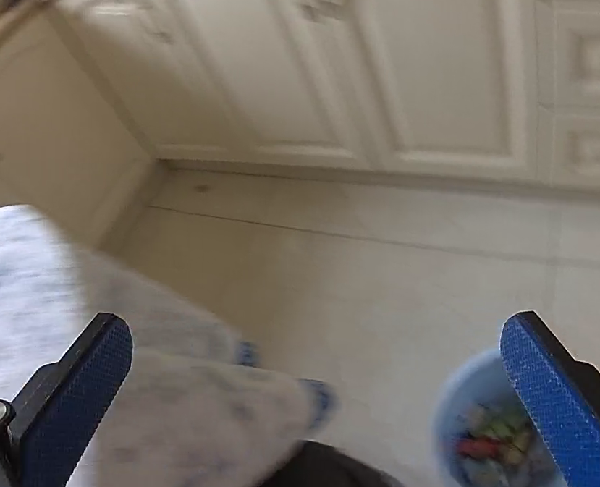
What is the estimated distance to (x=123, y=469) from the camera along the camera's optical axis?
216 millimetres

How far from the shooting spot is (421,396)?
2.676 ft

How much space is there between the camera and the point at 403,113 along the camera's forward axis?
0.865m

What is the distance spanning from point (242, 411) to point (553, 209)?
0.882 m

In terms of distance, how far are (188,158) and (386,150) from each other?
0.666m

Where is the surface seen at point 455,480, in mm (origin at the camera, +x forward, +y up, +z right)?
(538, -340, 212)

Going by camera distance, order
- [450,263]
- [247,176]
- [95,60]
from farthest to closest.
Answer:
[247,176]
[95,60]
[450,263]

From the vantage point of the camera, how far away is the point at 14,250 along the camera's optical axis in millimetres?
344

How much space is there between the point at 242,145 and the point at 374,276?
50.4 cm

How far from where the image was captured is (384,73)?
79.1 centimetres

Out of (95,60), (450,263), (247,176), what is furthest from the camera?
(247,176)

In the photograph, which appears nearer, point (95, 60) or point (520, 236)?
point (520, 236)

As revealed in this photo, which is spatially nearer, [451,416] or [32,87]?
[451,416]

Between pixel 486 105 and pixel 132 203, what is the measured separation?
1.097m

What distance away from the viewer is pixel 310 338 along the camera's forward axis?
976 millimetres

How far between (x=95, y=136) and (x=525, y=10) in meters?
1.162

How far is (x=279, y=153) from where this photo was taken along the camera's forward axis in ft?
3.797

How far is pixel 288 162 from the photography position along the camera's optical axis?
1177 mm

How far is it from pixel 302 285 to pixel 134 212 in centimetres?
66.8

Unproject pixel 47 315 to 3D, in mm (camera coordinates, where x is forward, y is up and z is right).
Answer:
(278, -55, -178)

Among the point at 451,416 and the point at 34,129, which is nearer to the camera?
the point at 451,416

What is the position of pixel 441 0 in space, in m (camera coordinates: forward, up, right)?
(0.608, 0.381, 0.226)

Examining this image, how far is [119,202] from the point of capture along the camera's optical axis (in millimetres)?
1336
